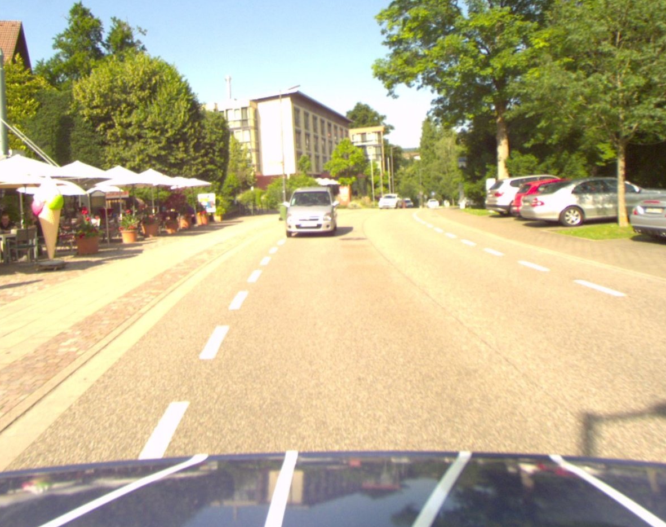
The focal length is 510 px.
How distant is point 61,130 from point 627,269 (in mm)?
27537

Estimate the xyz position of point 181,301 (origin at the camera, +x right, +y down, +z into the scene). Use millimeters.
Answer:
(-2393, 574, 7934)

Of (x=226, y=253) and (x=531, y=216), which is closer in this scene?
(x=226, y=253)

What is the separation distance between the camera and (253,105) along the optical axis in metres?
63.3

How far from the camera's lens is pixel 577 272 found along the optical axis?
990cm

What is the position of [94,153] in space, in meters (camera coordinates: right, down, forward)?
(-13.70, -6.19, 27.66)

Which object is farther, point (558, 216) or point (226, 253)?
point (558, 216)

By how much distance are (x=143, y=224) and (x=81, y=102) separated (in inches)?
538

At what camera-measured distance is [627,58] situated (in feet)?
39.1

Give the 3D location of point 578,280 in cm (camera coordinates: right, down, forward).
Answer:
(413, 23, 923)

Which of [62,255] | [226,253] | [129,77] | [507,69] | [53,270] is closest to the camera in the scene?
[53,270]

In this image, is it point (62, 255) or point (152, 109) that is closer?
point (62, 255)

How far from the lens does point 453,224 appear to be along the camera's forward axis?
21.3m

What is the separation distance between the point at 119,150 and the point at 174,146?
310cm

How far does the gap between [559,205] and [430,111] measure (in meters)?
19.7

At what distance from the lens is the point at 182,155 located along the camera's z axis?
2930 cm

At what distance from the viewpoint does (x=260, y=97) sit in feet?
211

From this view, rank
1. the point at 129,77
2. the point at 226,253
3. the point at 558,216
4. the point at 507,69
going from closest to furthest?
1. the point at 226,253
2. the point at 558,216
3. the point at 507,69
4. the point at 129,77

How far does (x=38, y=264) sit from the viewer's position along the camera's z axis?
512 inches

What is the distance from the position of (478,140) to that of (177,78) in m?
23.2

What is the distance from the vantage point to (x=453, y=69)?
1027 inches

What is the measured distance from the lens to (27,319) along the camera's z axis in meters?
7.15

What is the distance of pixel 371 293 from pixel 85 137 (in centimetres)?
2513
